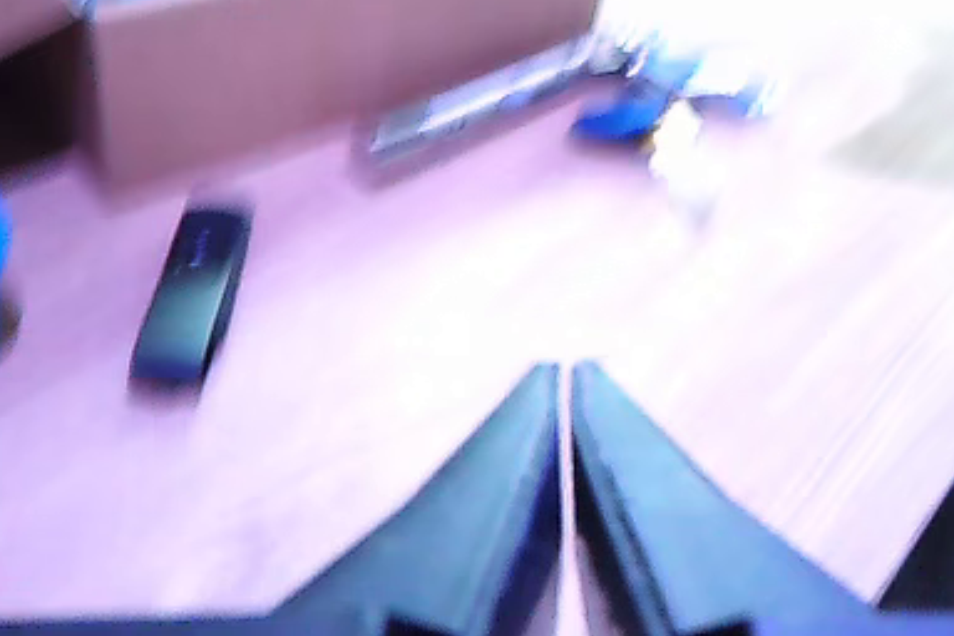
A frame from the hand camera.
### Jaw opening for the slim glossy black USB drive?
2.0 centimetres

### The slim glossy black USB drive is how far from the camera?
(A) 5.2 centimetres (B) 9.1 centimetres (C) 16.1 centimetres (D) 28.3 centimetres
D

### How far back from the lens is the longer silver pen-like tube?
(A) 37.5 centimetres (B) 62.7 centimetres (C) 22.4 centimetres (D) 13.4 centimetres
A

